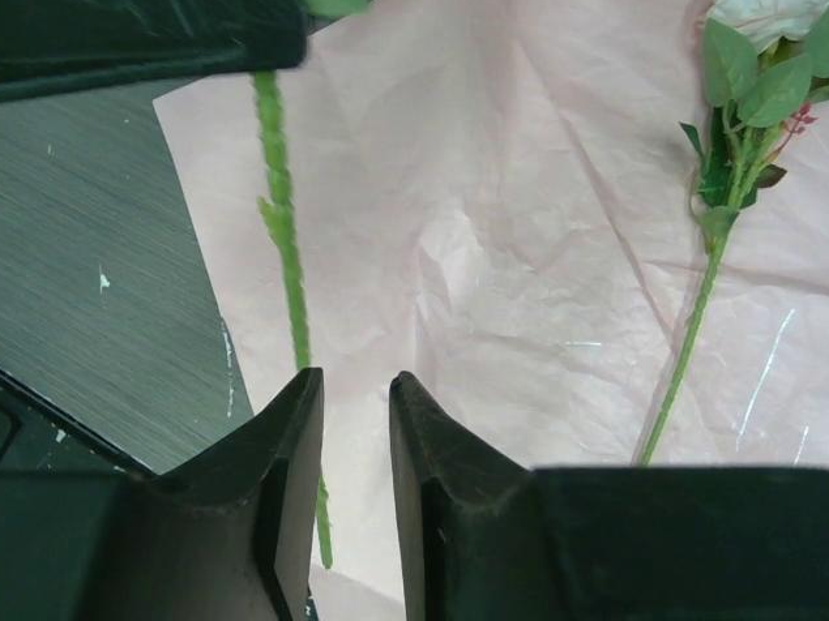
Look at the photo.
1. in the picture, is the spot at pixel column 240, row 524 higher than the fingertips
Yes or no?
No.
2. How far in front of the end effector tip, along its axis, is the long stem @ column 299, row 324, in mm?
166 millimeters from the fingertips.
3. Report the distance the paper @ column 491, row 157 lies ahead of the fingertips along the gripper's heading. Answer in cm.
About 24.5 centimeters.
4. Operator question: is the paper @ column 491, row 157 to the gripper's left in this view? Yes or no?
No
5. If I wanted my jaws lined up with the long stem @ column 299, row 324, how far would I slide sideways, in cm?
Best guess: 4.1 centimeters left.
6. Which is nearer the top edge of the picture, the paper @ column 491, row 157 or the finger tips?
The paper @ column 491, row 157 is closer to the top edge than the finger tips.
